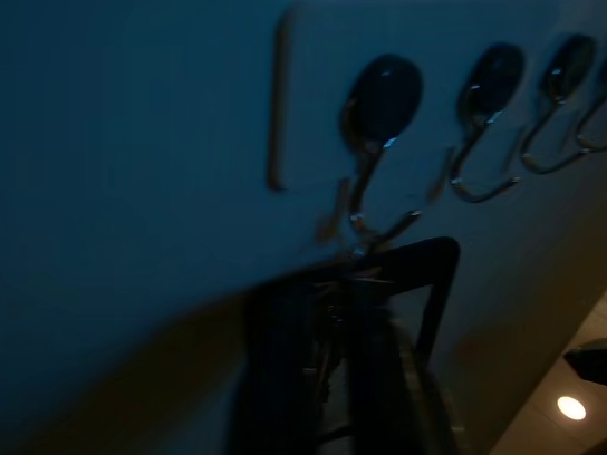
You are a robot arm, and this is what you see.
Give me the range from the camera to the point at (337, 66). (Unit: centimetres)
It's roughly 9.4 cm from the lens.
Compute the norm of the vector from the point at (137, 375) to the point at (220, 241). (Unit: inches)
Best guess: 1.6 in.
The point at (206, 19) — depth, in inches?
About 3.0 in from the camera.
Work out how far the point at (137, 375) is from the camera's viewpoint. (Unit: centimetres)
It's roughly 10.9 cm from the lens.
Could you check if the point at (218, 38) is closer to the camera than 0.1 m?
yes
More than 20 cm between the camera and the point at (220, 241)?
no
